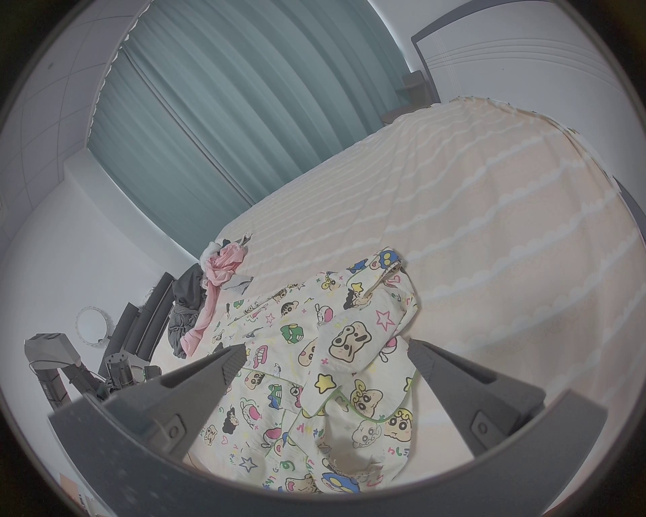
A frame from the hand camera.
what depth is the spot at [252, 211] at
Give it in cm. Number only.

120.9

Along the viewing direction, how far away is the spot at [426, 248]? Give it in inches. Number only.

10.2

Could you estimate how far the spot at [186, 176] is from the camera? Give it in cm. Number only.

140.8

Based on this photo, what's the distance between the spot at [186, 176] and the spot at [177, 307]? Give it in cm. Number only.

154.8

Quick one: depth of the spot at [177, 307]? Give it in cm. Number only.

59.1

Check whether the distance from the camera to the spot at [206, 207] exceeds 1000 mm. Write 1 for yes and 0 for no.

1

